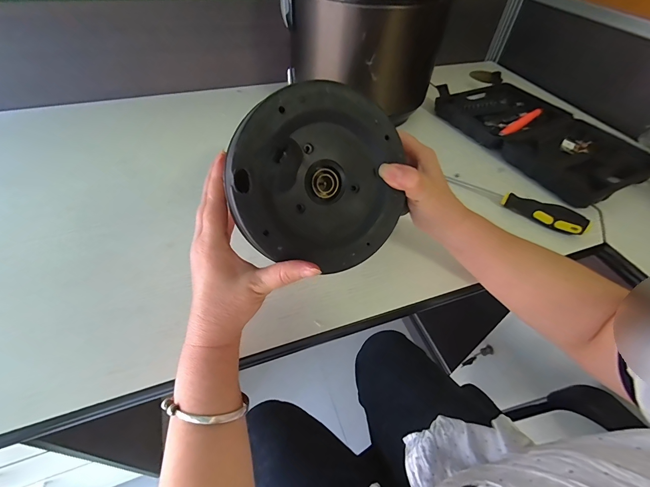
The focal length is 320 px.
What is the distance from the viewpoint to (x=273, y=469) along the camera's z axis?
0.45 meters

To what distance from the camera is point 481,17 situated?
0.77 metres

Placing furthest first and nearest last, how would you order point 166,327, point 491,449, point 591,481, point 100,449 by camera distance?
point 100,449 > point 491,449 > point 166,327 > point 591,481

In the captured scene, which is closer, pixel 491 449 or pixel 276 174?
pixel 276 174

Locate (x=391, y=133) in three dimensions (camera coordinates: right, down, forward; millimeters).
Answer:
(56, -93, 267)

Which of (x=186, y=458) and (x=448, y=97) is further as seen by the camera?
(x=448, y=97)

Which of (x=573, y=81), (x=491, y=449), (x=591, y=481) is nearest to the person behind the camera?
(x=591, y=481)

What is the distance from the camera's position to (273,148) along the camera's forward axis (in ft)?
0.76

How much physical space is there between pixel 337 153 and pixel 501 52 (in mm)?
810

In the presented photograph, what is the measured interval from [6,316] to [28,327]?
0.03 meters

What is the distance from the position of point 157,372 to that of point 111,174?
317 millimetres

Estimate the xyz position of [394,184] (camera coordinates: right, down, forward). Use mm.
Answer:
(60, -51, 272)

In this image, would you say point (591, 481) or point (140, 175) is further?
point (140, 175)

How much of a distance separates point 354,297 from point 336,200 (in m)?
0.13

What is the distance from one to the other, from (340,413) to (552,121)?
2.954 ft

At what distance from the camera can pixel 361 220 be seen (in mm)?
276

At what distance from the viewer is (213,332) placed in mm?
240

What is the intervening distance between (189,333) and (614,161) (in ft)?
2.19

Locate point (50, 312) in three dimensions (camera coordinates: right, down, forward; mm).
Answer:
(-281, 71, 323)

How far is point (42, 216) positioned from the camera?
40.6 centimetres

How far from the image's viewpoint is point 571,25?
0.66m

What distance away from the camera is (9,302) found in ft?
1.06

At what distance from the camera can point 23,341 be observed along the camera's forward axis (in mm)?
301
